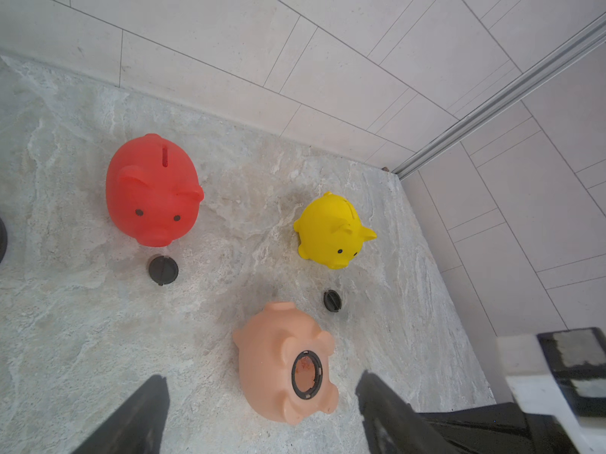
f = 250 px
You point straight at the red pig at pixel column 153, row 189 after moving 4.5 inches left and 0.5 inches up.
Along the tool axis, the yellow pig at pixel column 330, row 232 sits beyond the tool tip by 11.4 inches.
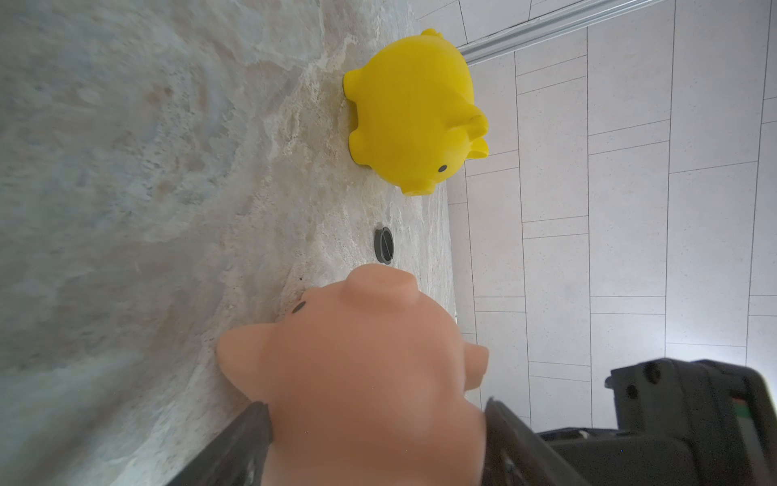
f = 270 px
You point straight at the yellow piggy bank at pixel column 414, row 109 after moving 1.1 inches right and 3.4 inches up.
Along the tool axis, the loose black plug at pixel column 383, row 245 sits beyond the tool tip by 7.7 inches.
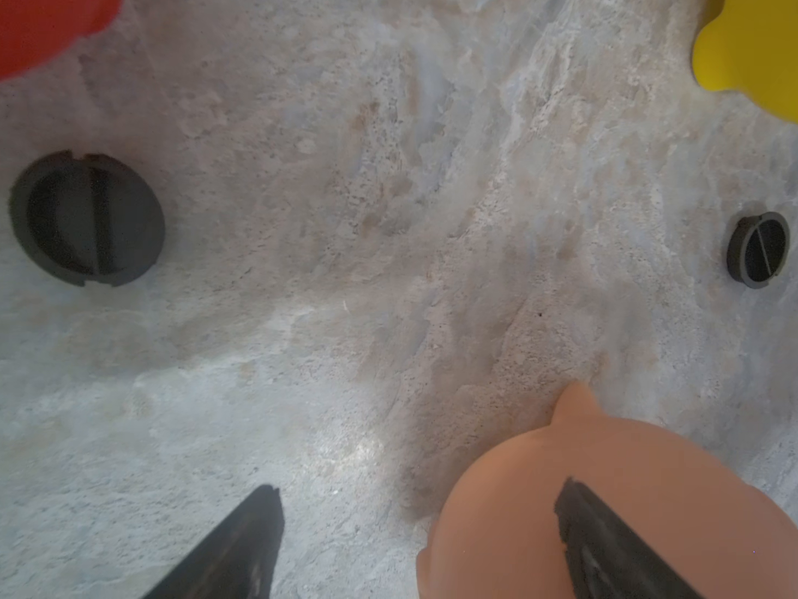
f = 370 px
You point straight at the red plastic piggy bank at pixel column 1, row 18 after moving 2.8 inches left and 3.9 inches up.
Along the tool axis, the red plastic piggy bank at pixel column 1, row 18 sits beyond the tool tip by 0.5 inches.
